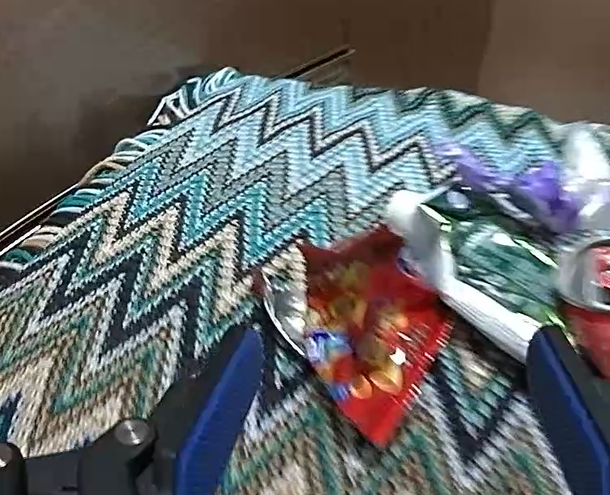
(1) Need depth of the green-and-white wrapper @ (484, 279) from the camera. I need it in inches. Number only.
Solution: 8.5
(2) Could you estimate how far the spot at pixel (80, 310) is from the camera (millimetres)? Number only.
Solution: 228
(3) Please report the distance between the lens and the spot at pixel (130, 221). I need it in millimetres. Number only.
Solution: 281
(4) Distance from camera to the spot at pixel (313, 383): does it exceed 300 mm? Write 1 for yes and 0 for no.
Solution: 0
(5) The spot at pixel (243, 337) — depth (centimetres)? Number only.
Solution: 11.3
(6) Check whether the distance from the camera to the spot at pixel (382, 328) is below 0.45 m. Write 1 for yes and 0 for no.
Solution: 1
